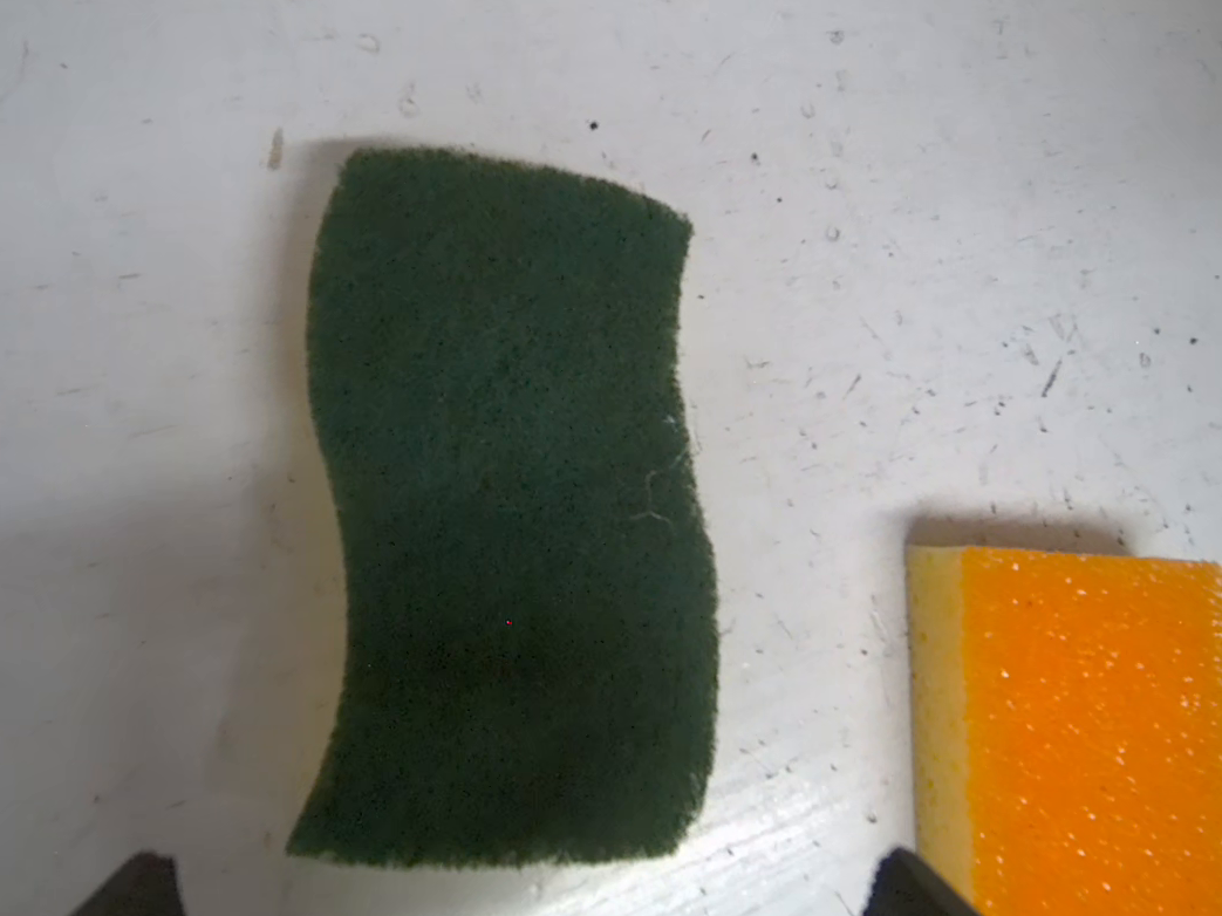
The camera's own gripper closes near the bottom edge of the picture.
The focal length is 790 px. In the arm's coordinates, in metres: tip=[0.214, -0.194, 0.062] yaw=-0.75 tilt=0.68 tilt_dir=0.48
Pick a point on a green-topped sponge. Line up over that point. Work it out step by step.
Green-topped sponge: pixel (525, 724)
Spot straight below the gripper: (455, 816)
Gap right in the image ~ 0.012 m
Gap up in the image ~ 0.012 m
Image right, in the arm's axes = (cos(yaw), sin(yaw)) = (cos(-0.75), sin(-0.75)) = (0.732, -0.682)
Image up, in the arm's axes = (-sin(yaw), cos(yaw)) = (0.682, 0.732)
Move = gap right * image right + gap up * image up = 0.012 * (0.732, -0.682) + 0.012 * (0.682, 0.732) = (0.017, 0.001) m
Target = tip + move = (0.214, -0.194) + (0.017, 0.001) = (0.231, -0.193) m
Length of the move = sqrt(0.017**2 + 0.001**2) = 0.017 m
Lined up before moving (within 0.02 m)? 0.017 < 0.02, so yes
